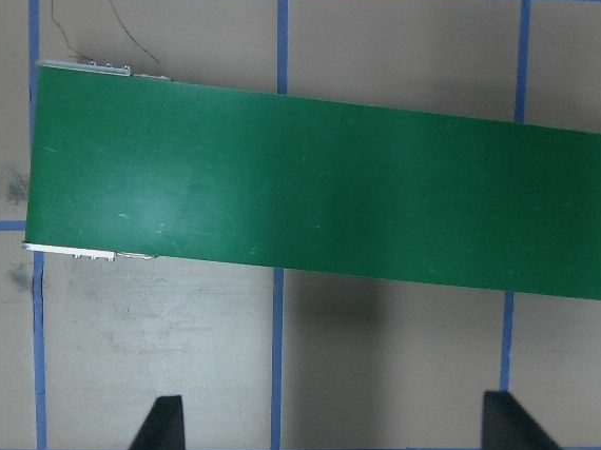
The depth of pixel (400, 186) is 433mm.
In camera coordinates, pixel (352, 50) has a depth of 492mm.
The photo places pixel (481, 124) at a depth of 436mm.
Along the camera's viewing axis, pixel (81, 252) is 417mm out.
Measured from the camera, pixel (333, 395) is 513mm away.
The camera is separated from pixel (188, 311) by 499mm.
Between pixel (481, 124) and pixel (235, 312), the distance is 297mm.
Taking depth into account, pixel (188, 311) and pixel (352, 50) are 314mm apart.
